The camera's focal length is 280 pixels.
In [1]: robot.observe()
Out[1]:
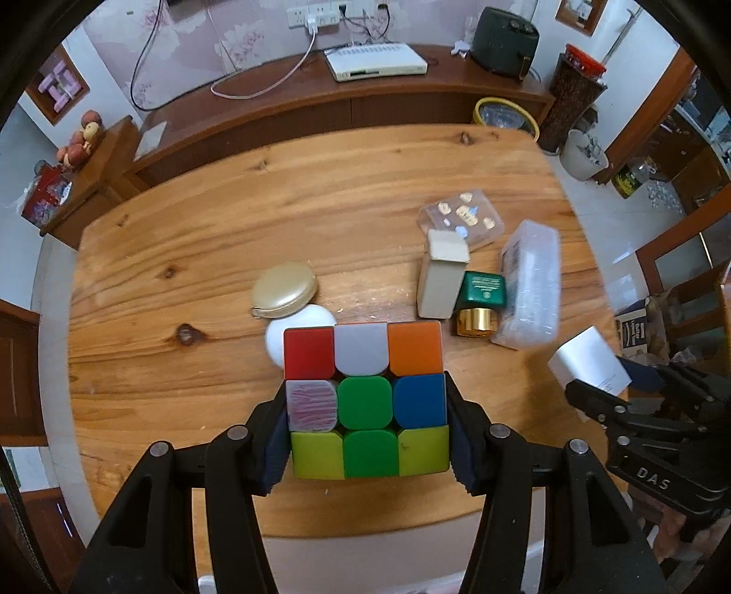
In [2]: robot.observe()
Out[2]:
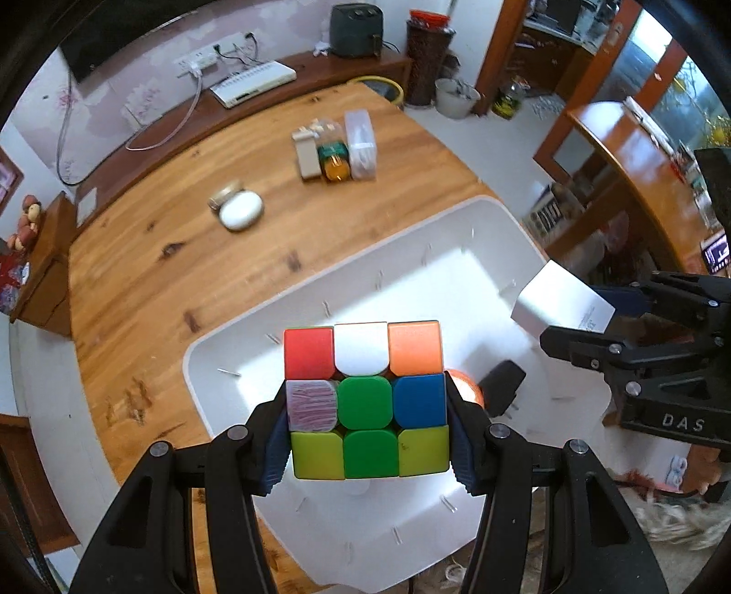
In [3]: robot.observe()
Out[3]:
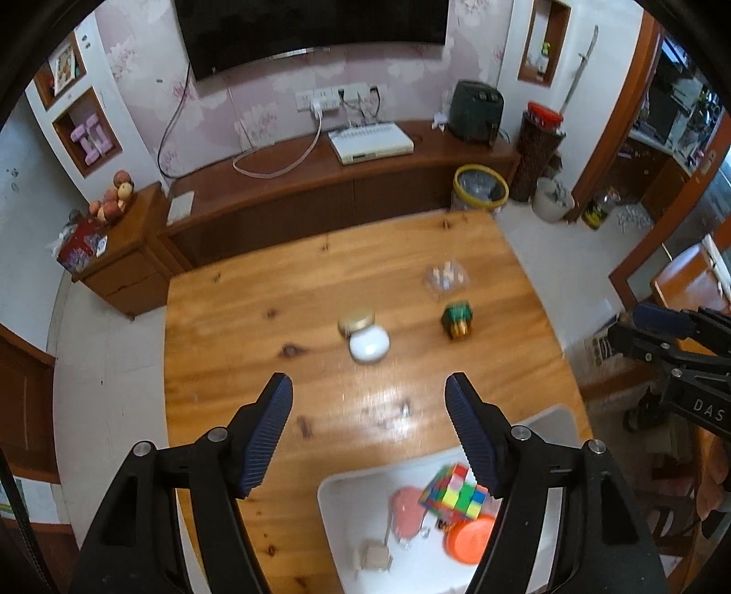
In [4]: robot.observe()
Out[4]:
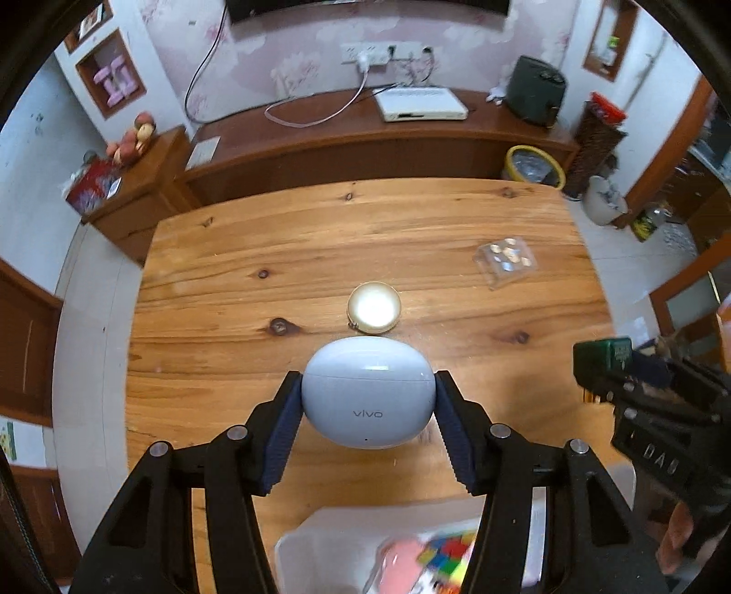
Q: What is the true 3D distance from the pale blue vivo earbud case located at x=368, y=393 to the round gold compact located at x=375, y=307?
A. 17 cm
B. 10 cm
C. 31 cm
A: A.
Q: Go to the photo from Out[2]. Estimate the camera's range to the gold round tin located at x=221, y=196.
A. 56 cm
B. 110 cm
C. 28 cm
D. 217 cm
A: C.
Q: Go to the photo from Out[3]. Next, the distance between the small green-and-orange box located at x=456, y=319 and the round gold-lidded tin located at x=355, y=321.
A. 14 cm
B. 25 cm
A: A.
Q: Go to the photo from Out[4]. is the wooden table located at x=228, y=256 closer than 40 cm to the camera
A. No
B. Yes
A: B.
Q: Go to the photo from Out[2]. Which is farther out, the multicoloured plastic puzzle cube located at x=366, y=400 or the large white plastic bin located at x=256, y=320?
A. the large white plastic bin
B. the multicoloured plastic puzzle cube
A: A.
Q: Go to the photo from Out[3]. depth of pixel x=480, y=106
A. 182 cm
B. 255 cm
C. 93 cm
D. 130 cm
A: C.
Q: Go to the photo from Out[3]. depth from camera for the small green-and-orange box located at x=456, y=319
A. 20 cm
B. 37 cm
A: B.
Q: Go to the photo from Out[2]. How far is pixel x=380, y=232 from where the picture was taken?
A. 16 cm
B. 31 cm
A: B.
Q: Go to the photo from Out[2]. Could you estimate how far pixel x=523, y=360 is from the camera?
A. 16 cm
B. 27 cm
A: B.
